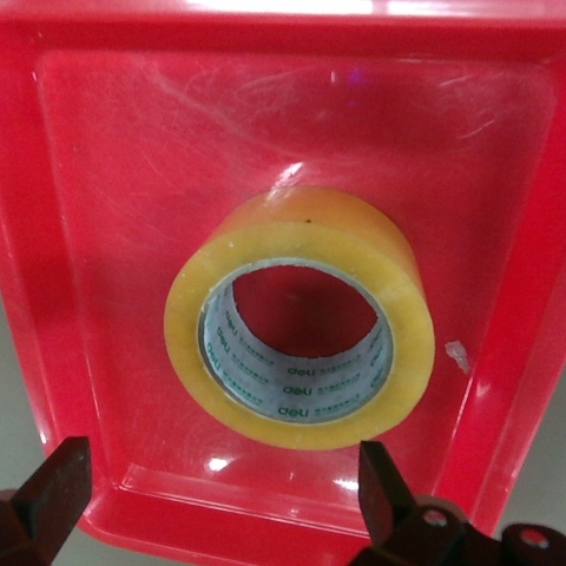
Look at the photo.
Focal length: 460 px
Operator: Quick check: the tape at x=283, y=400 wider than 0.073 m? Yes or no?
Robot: Yes.
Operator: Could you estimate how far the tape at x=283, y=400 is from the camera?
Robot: 21.8 cm.
